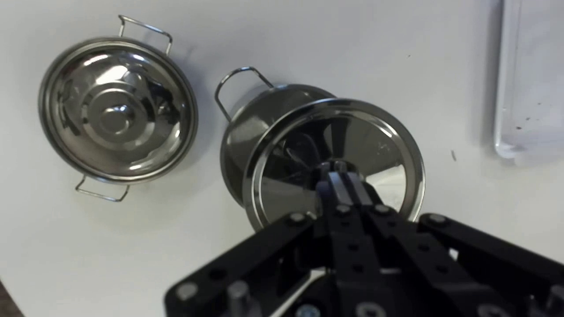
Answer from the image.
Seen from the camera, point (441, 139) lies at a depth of 11.8 in.
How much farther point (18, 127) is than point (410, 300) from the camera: 6.4 in.
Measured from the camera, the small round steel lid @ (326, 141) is 7.2 in away.
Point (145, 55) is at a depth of 8.4 in.
